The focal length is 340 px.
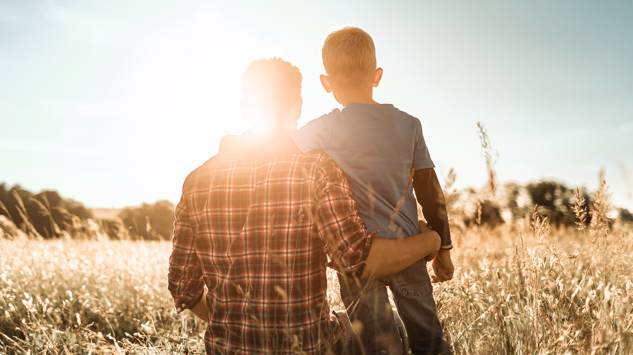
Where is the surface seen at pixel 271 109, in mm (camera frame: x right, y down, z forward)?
(-218, -334, 1685)

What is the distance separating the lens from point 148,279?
12.6ft

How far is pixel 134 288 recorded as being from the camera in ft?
11.7

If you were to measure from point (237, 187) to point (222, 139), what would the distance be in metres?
0.34

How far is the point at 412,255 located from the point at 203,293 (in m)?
1.12

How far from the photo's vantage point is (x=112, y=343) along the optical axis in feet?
9.18

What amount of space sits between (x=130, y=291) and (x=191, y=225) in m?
2.48

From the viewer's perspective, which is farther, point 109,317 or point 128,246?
point 128,246

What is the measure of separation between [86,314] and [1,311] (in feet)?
2.63

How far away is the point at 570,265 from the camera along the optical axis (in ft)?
8.52

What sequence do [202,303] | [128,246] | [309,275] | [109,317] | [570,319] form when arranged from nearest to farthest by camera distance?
[309,275], [202,303], [570,319], [109,317], [128,246]

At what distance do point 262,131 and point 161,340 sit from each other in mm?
1715

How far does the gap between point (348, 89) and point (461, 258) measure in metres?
2.51

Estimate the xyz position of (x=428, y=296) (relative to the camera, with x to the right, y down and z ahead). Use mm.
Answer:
(595, 634, 1830)

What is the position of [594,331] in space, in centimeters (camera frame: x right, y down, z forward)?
(134, 75, 167)

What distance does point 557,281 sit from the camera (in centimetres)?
216

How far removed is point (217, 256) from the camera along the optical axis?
1.54m

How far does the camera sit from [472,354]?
6.23 feet

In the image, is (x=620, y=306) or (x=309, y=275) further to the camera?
(x=620, y=306)

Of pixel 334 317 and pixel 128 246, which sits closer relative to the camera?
pixel 334 317

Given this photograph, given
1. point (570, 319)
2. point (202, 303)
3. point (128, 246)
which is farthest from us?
point (128, 246)

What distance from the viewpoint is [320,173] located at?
1.51 m

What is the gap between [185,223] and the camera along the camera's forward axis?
1.68 meters
